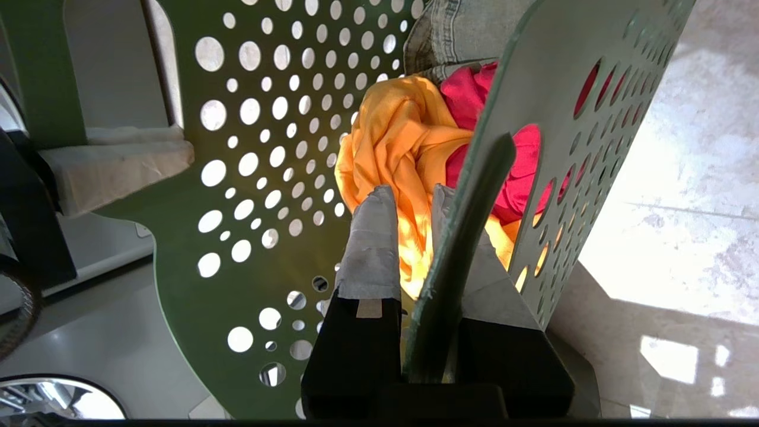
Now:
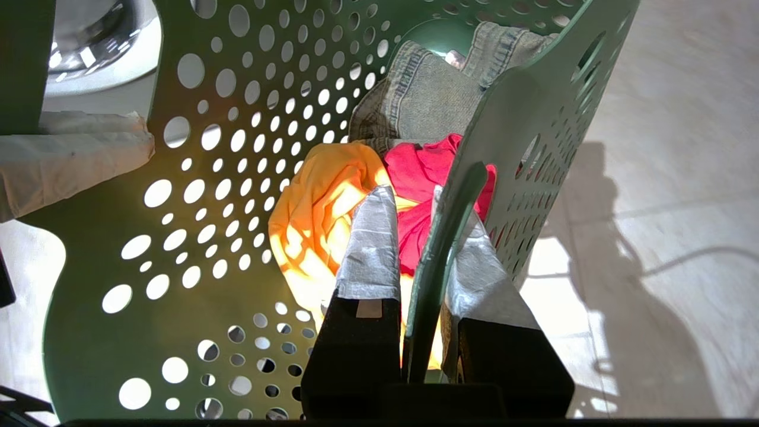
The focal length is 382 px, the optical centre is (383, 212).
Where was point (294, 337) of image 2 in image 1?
out of view
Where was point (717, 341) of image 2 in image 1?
out of view
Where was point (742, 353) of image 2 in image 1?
out of view
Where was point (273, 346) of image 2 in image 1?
out of view
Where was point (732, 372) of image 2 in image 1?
out of view
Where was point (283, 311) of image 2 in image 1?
out of view
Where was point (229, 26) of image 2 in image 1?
out of view
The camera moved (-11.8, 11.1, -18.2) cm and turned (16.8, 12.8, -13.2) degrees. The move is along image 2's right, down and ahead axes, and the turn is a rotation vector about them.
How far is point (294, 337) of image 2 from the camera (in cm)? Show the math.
In image 1: out of view, so can't triangulate
Depth by eye: about 29.7 cm
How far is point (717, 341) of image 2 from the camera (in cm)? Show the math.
In image 1: out of view, so can't triangulate
Depth by eye: about 60.2 cm
